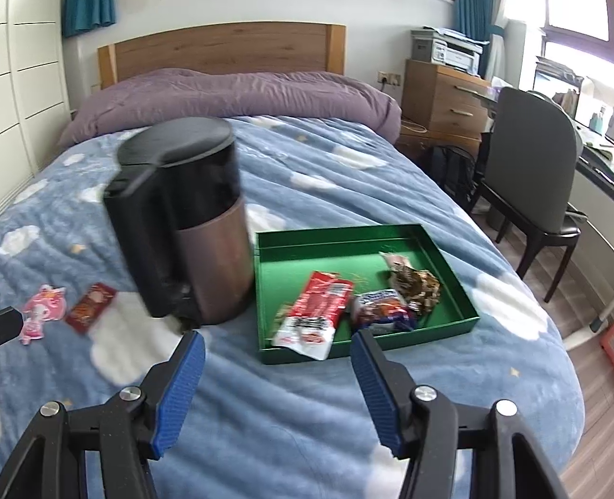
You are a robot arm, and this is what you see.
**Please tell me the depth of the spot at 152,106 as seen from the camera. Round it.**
42 in

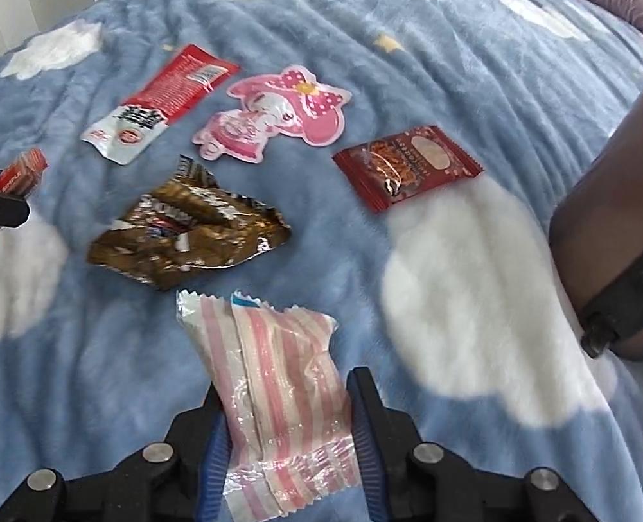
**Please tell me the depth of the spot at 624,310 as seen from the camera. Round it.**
7 in

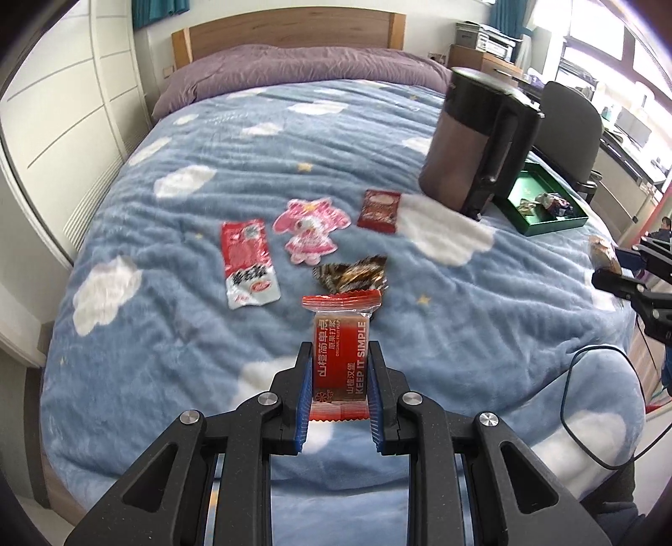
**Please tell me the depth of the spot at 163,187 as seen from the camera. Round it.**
17 in

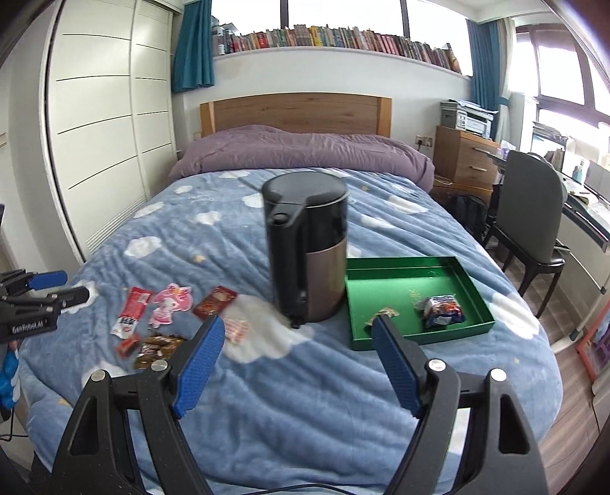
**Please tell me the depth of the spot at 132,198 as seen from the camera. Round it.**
48 in

